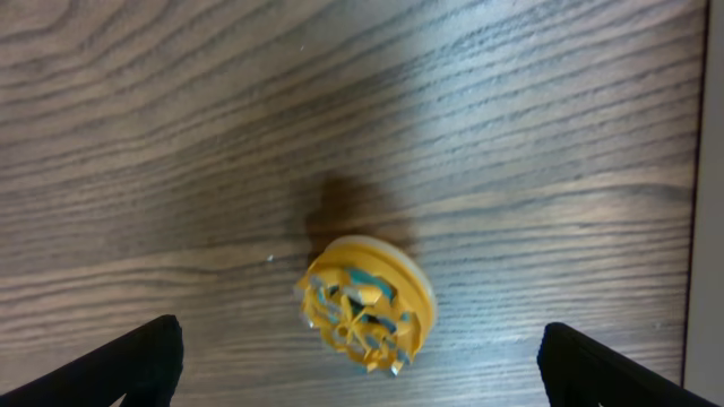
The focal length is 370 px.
What is the distance between the camera and point (18, 145)?
=> Seen from the camera, point (18, 145) lies at a depth of 155mm.
For this image, determine the depth of point (705, 341).
=> The depth of point (705, 341) is 152mm.
distance from point (320, 24) to point (109, 102)?
=> The distance of point (320, 24) from point (109, 102) is about 91mm.
Point (109, 102) — depth?
=> Looking through the camera, point (109, 102) is about 147mm away.
